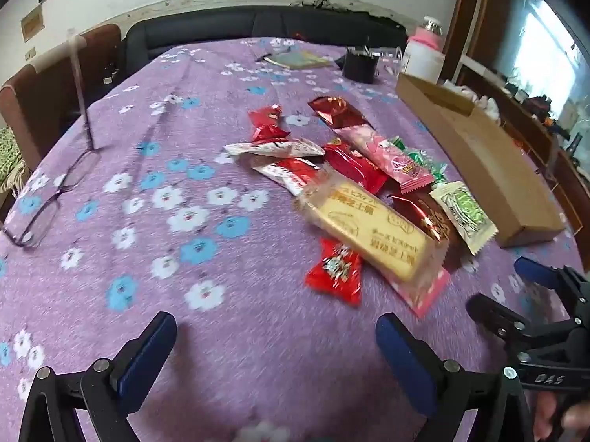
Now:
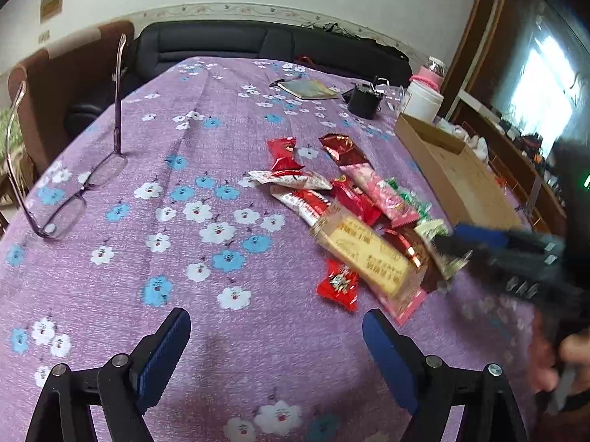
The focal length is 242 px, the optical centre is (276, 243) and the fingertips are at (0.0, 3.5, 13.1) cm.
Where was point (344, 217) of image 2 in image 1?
[338, 184]
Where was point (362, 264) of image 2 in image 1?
[365, 241]
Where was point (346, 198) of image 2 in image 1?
[342, 163]
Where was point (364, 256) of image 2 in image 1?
[366, 231]
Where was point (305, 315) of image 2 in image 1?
[294, 313]
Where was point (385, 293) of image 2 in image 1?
[398, 277]
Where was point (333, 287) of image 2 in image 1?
[329, 274]
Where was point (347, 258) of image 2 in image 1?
[345, 235]
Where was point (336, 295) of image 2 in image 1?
[333, 285]
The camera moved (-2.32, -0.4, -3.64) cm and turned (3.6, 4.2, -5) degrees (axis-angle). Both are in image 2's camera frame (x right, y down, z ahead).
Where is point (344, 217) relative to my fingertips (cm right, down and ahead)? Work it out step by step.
Same point in image 1: (338, 184)
Lens distortion: small
With the camera's turn undone = (338, 184) rotated by (-3.6, -4.2, 5) degrees = (323, 205)
Shift in x = 323 - 344 = -21 px
Pixels from centre = 323 - 276 = 47 px
Depth = (focal length * move right - pixels from centre * move ahead) / shift = (242 * (-2.32) - 47 * (-3.64)) / (-21) = (-561.44 - (-171.08)) / (-21) = -390.36 / (-21) = 18.6 cm
Right of the camera: about 5.4 cm
Down from the camera: about -2.0 cm
From the fingertips = (right, down, depth) - fingertips = (5.4, -2.0, 18.6) - (0.0, 3.5, 13.1) = (5.4, -5.5, 5.5) cm
Between the fingers? no
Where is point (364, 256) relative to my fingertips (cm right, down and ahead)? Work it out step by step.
Same point in image 1: (366, 231)
Lens distortion: small
With the camera's turn undone = (366, 231) rotated by (-3.6, -4.2, 5) degrees = (346, 253)
Shift in x = 346 - 364 = -18 px
Pixels from centre = 346 - 276 = 70 px
Depth = (focal length * move right - pixels from centre * move ahead) / shift = (242 * (-2.32) - 70 * (-3.64)) / (-18) = (-561.44 - (-254.8)) / (-18) = -306.64 / (-18) = 17.0 cm
Right of the camera: about 6.5 cm
Down from the camera: about 0.9 cm
From the fingertips = (right, down, depth) - fingertips = (6.5, 0.9, 17.0) - (0.0, 3.5, 13.1) = (6.5, -2.6, 3.9) cm
Between the fingers? no
